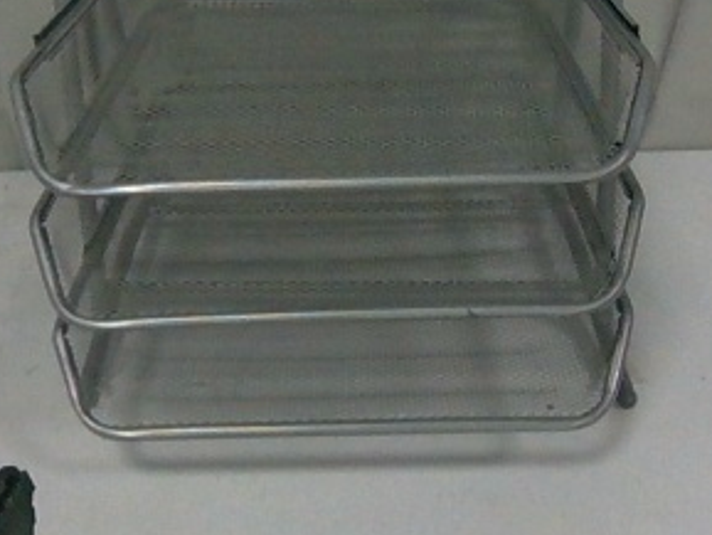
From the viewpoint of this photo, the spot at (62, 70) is 18.1 in away.
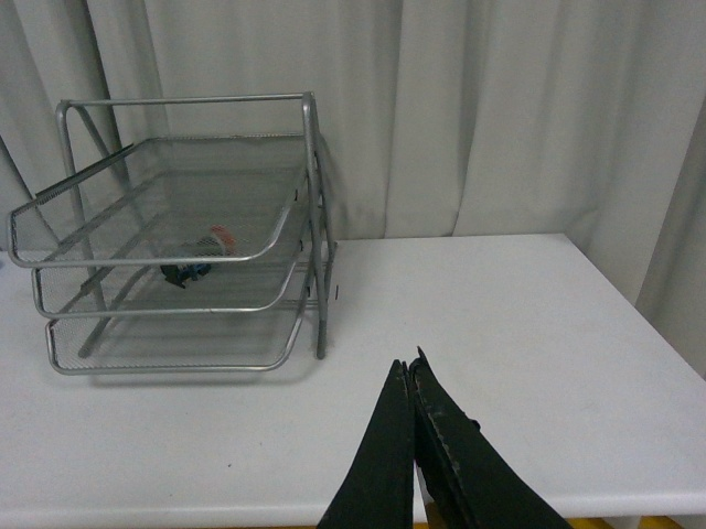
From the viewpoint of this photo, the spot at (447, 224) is 28.6 in away.
